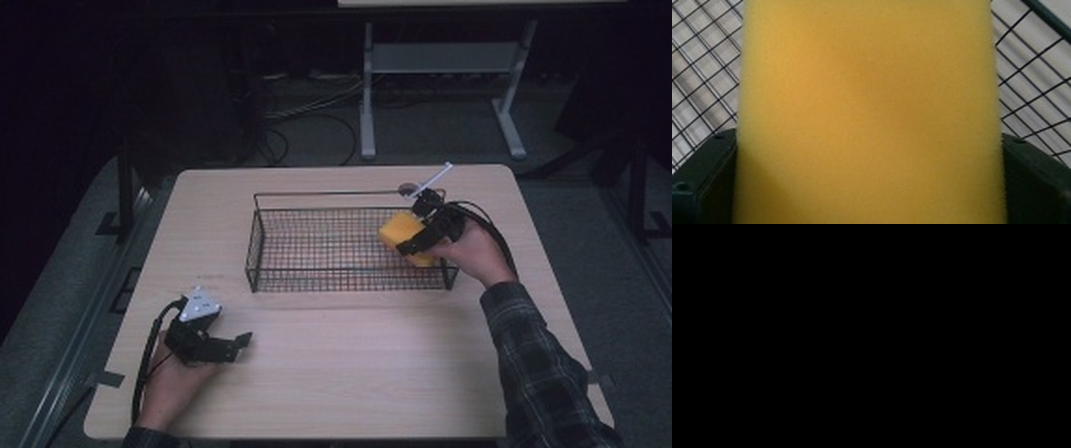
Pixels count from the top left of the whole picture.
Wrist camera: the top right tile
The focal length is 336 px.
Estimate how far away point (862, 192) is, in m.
0.077
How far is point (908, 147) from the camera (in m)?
0.079
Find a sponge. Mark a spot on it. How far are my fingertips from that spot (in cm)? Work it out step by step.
Where the fingertips would meet: at (856, 143), depth ≈ 11.2 cm
Sponge: at (869, 147), depth ≈ 7.8 cm
Forward = object depth - fingertip depth = 7.8 - 11.2 = -3.4 cm
Right of the fingertips ≈ 0.0 cm
Down from the fingertips ≈ -0.1 cm
Distance = √(forward² + right² + down²) = √((-3.4)² + 0.0² + (-0.1)²) = 3.4 cm
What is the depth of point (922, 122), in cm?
7.9
